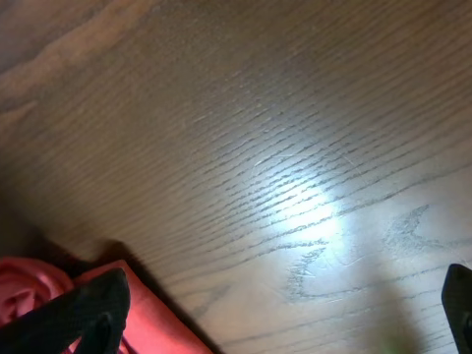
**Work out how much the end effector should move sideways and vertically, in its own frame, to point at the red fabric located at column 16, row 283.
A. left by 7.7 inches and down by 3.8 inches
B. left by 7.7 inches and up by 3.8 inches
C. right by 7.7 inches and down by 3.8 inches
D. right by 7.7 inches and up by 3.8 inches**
A.

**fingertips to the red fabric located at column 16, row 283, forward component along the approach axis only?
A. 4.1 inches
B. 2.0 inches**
A.

